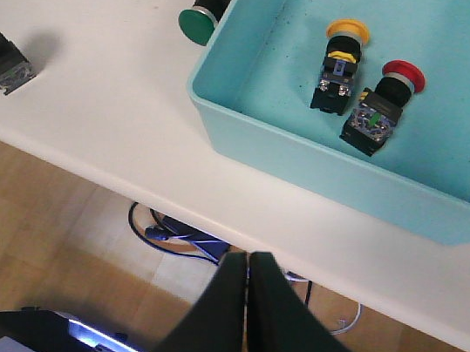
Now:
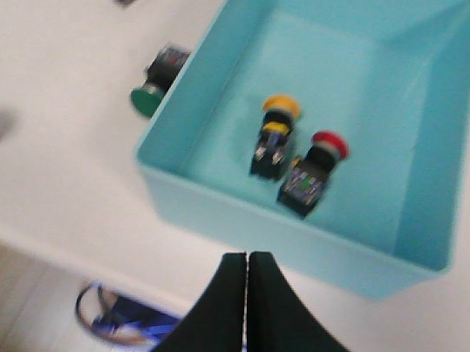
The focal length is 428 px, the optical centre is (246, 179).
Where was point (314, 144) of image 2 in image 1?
[385, 75]
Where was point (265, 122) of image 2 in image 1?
[330, 50]
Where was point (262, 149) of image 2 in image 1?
[327, 80]
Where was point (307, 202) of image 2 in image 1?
[375, 141]
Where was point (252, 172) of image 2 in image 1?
[314, 106]
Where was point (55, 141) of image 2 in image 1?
[103, 66]
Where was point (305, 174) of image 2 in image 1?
[374, 111]
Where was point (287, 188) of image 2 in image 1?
[352, 125]
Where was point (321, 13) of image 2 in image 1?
out of view
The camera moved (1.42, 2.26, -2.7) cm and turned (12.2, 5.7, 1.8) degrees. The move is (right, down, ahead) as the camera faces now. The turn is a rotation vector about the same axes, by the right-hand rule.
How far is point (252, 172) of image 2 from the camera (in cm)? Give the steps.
In image 1: (314, 106)
Lens distortion: small
Corrected for the turn = (314, 106) rotated by (-12.2, -5.7, -1.8) degrees = (269, 197)
Disparity in y = 197 - 172 = 25 px
Pixels from centre = 197 - 179 = 18 px
Depth = (focal length × move down - pixels from centre × move ahead) / disparity = (428 × 2.26 - 18 × (-2.7)) / 25 = (967.28 - (-48.6)) / 25 = 1015.88 / 25 = 40.6 cm
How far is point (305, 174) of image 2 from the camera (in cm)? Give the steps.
In image 1: (374, 111)
Lens distortion: small
Corrected for the turn = (374, 111) rotated by (-12.2, -5.7, -1.8) degrees = (327, 200)
Disparity in y = 200 - 174 = 26 px
Pixels from centre = 200 - 179 = 21 px
Depth = (focal length × move down - pixels from centre × move ahead) / disparity = (428 × 2.26 - 21 × (-2.7)) / 26 = (967.28 - (-56.7)) / 26 = 1023.98 / 26 = 39.4 cm
